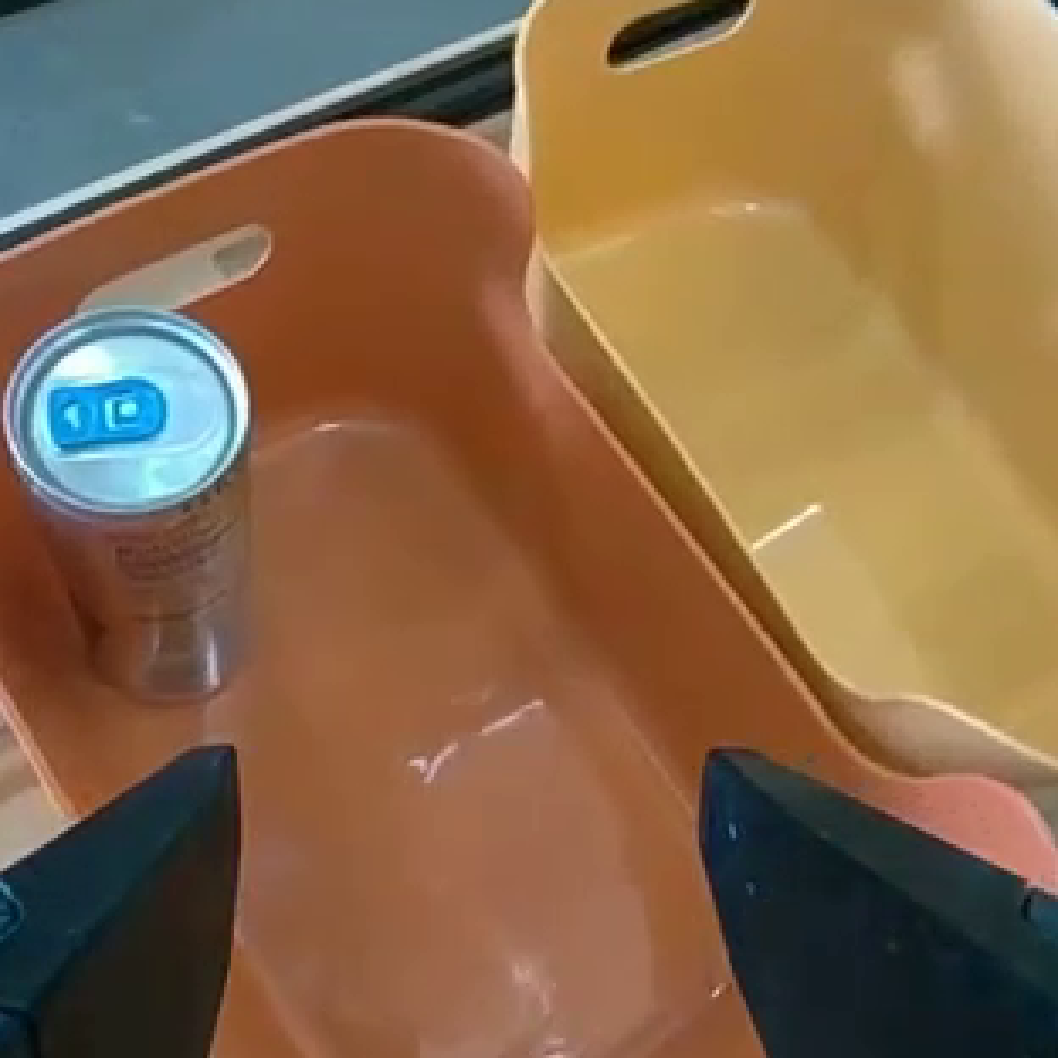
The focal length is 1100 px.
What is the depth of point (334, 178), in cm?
30.2
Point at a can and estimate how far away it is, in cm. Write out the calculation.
Position in the image: (130, 408)
Edge pixels: (35, 505), (245, 505)
Apparent span = 245 - 35 = 210 px
Real span ≈ 4.6 cm
Distance from the camera = focal length · real span / apparent span = 1100 · 4.6 / 210 = 24.1 cm
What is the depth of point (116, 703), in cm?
34.2
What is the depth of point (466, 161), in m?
0.300
